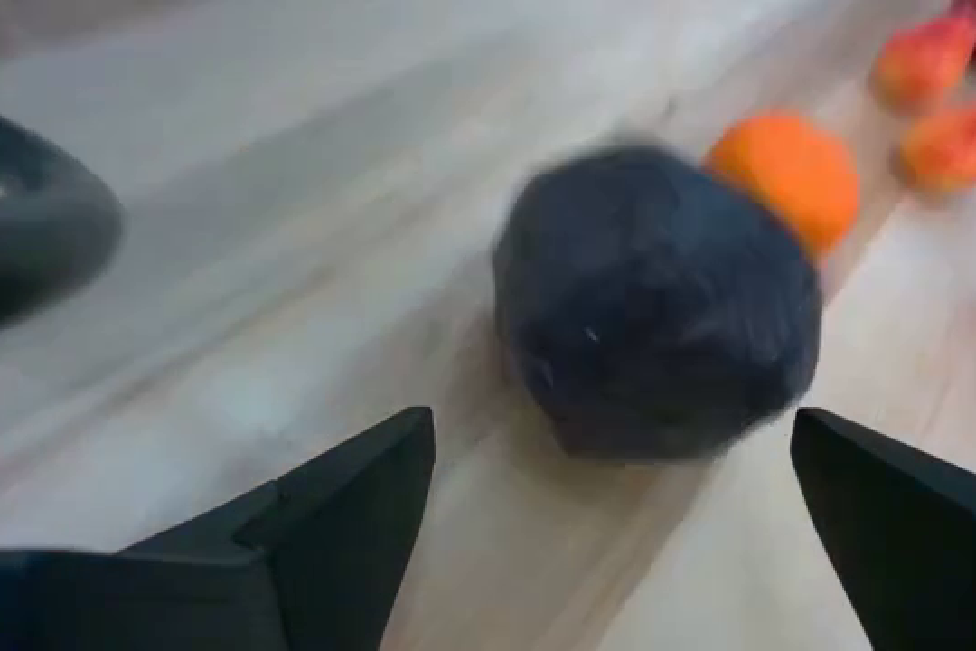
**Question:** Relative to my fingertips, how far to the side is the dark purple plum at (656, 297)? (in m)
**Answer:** right 0.003 m

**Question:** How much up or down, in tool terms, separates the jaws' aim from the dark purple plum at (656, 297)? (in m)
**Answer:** up 0.030 m

